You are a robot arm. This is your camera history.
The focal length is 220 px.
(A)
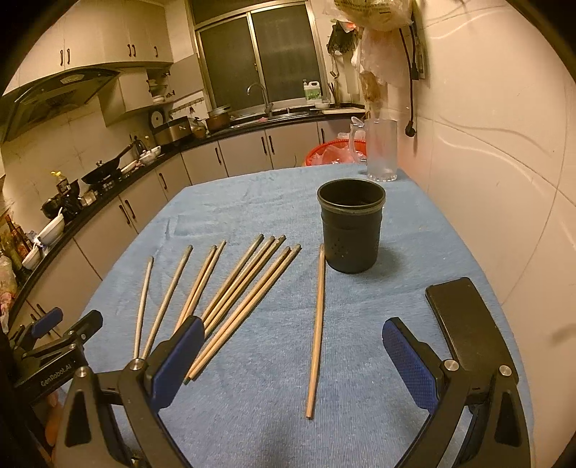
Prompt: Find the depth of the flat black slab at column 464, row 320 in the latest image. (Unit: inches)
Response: about 7.2 inches

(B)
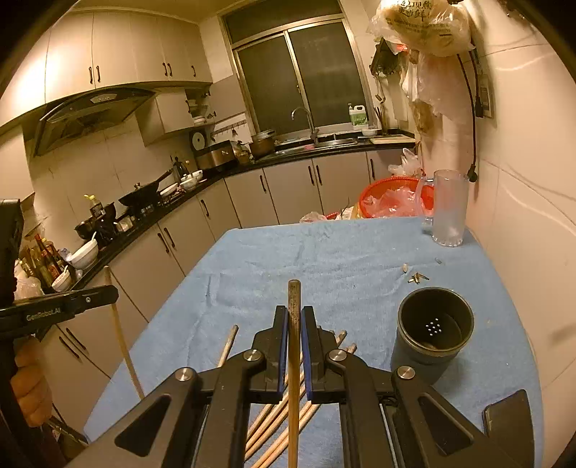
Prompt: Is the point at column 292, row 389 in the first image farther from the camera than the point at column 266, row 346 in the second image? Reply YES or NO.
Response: YES

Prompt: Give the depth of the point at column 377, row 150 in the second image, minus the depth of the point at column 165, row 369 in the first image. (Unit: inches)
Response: 45.5 inches

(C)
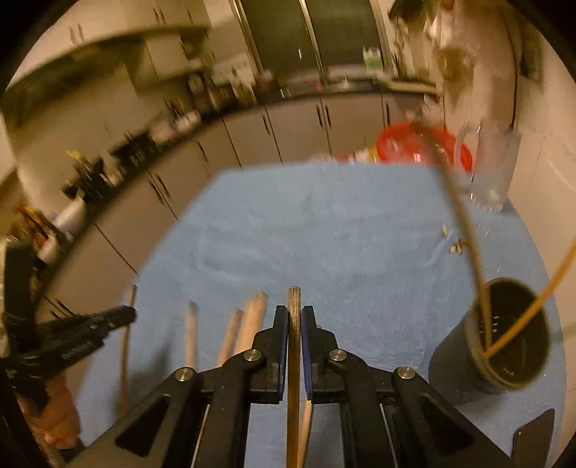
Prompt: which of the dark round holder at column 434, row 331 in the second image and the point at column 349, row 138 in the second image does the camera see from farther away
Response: the point at column 349, row 138 in the second image

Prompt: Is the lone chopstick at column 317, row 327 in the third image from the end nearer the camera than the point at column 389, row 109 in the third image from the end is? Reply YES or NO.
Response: YES

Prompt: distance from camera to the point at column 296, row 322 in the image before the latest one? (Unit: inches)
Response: about 4.5 inches

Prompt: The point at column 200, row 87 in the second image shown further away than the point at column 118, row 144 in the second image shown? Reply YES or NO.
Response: YES

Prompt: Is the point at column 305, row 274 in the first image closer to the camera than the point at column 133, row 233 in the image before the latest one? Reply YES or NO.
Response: YES

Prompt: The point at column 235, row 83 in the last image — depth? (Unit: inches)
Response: about 53.4 inches

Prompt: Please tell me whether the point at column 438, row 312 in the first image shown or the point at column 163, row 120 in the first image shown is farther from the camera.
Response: the point at column 163, row 120 in the first image shown

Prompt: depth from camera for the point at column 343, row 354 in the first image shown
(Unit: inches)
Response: about 7.9 inches

